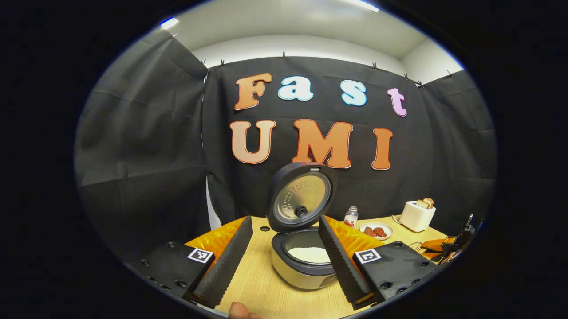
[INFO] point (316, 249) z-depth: 40.7 centimeters.
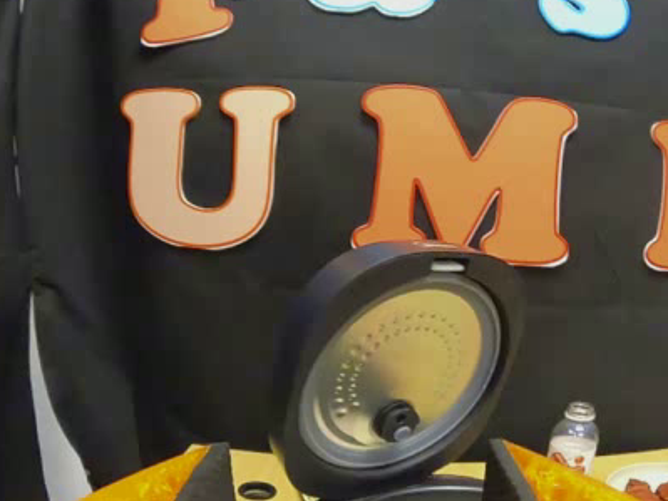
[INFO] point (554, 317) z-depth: 84.3 centimeters.
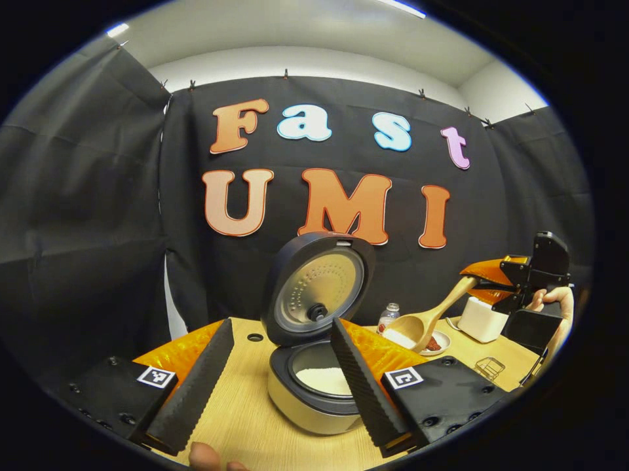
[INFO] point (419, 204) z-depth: 81.3 centimeters.
